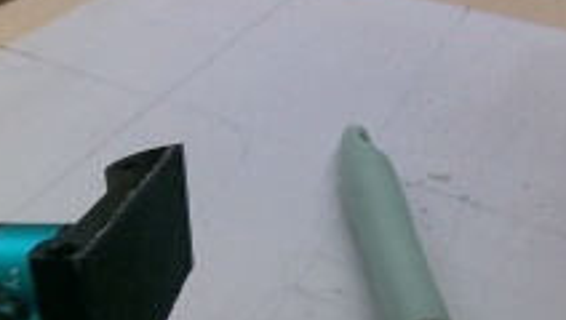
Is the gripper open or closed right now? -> I can't tell for sure, because only one black jaw is clearly in view.
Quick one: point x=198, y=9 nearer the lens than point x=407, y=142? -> nope
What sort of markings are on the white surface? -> It has thin, faint grey lines running across it, along with a few small smudges.
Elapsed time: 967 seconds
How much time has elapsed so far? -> 967 seconds
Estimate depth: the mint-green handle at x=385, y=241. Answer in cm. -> 21.8 centimeters
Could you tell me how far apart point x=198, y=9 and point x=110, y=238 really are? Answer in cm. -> 37.2 centimeters
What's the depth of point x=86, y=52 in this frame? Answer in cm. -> 38.0 centimeters
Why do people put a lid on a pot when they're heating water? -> A lid traps heat and steam, so the water boils faster.
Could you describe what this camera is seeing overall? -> A smooth, pale green rounded object rests on a white surface marked with faint lines. On the left, a black gripper part with a teal piece behind it reaches into view. A strip of tan shows along the top of the picture.
